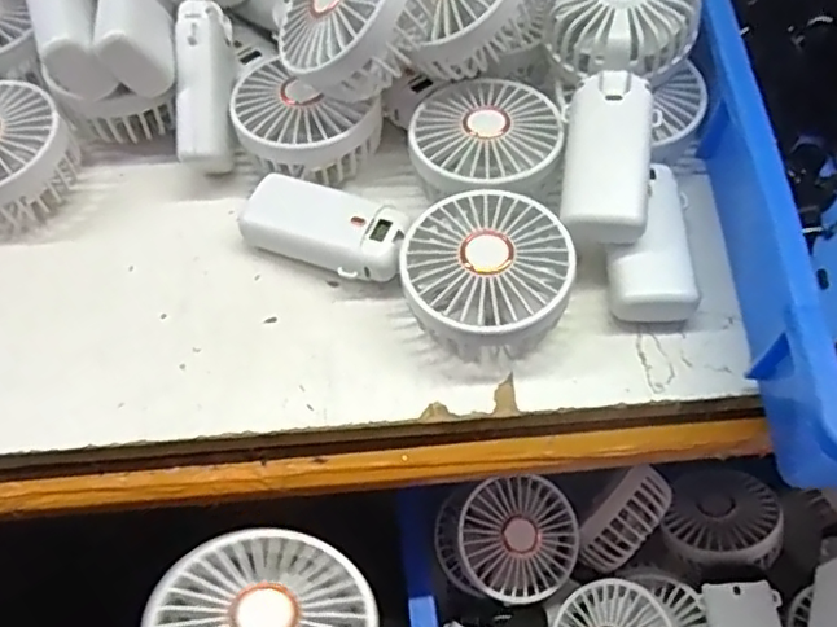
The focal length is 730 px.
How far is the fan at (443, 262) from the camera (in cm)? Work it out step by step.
Endpoints: (267, 174), (554, 325)
True span: about 17.5 cm
Apparent span = sqrt((554 - 267)^2 + (325 - 174)^2) = 324 px
Distance from the camera = focal length * true span / apparent span = 730 * 17.5 / 324 = 39.4 cm
